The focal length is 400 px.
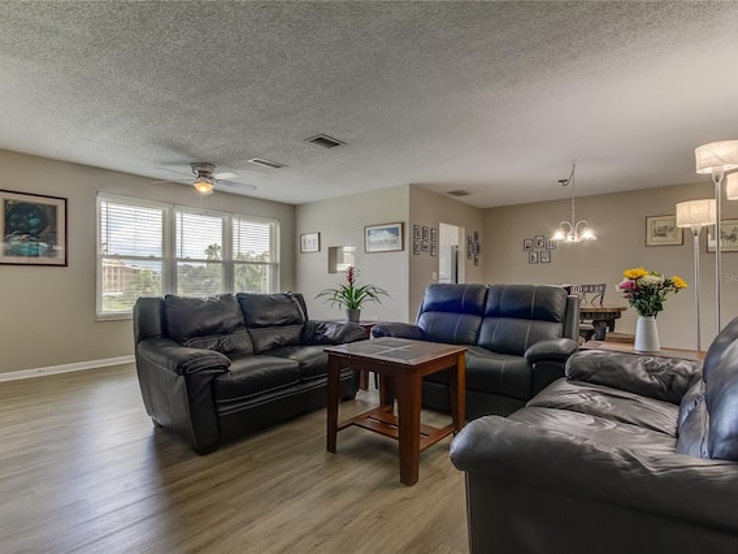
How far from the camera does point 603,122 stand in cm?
352

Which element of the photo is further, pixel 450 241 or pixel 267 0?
pixel 450 241

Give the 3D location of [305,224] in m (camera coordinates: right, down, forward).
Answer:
(-1.15, -0.96, 7.18)

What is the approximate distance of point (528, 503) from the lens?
1.20 meters

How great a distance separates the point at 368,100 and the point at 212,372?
2257 mm

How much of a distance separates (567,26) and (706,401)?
1927 mm

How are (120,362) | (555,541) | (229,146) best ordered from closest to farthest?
(555,541) → (229,146) → (120,362)

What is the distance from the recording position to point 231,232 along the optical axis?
6377 mm

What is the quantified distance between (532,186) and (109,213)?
590 centimetres

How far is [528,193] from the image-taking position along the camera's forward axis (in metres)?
6.49

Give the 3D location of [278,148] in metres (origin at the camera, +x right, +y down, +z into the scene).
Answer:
(-0.96, -1.36, 4.16)

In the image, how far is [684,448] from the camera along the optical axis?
4.48 feet

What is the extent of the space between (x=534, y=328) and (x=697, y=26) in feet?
7.01

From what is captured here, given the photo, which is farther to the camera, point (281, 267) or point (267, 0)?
point (281, 267)

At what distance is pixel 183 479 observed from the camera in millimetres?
2168

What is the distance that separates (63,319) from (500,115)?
5.22m

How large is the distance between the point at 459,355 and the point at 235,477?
5.07 ft

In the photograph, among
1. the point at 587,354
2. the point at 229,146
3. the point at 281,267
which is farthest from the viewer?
the point at 281,267

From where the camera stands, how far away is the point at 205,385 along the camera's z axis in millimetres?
2477

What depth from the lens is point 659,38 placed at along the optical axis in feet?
7.46

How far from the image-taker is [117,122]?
3398 mm

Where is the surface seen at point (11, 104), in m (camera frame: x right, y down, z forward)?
(-2.85, -1.37, 3.06)

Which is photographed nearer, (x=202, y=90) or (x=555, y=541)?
(x=555, y=541)
